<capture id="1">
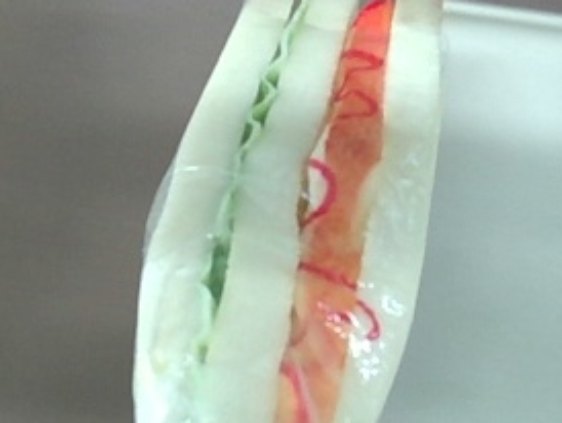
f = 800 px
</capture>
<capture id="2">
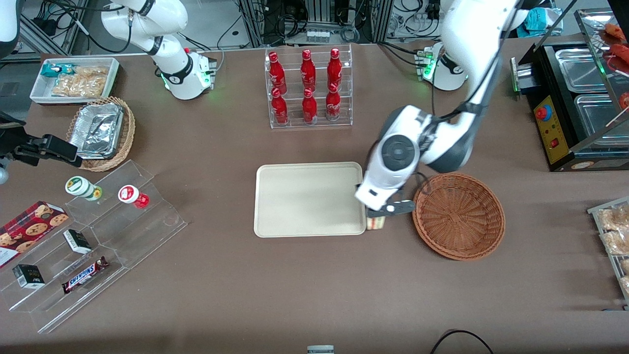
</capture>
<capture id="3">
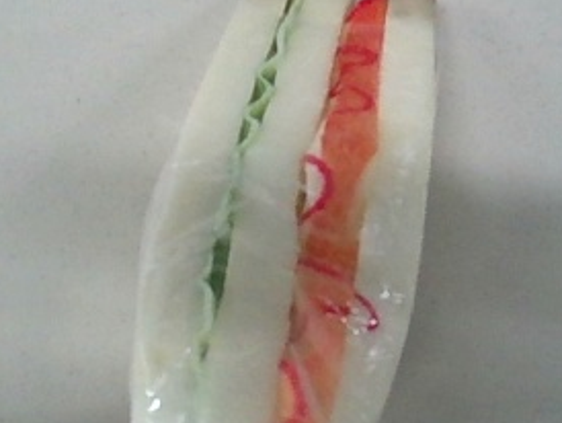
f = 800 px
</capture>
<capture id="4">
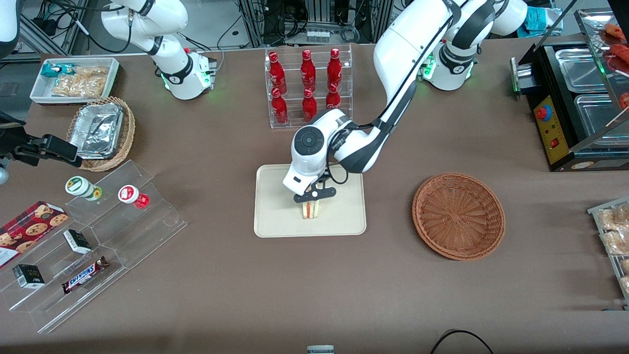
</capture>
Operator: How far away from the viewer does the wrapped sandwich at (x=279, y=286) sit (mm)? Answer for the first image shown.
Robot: 125 mm
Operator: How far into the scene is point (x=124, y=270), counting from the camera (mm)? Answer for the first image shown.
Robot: 307 mm
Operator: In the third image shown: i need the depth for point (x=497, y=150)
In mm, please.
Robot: 202 mm
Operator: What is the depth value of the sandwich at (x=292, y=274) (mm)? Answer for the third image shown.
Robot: 127 mm
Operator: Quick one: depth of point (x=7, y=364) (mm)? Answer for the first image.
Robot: 321 mm
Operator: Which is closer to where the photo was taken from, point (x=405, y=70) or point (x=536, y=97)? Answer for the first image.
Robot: point (x=405, y=70)
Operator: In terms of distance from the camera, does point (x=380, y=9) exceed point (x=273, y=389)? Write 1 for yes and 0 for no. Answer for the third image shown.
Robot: 1
